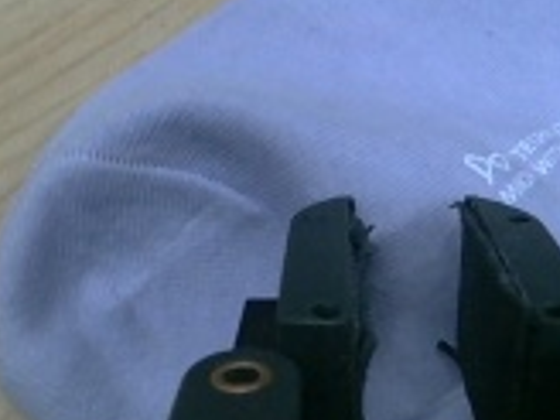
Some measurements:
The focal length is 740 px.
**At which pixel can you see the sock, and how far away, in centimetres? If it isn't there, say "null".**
(377, 66), 12 cm

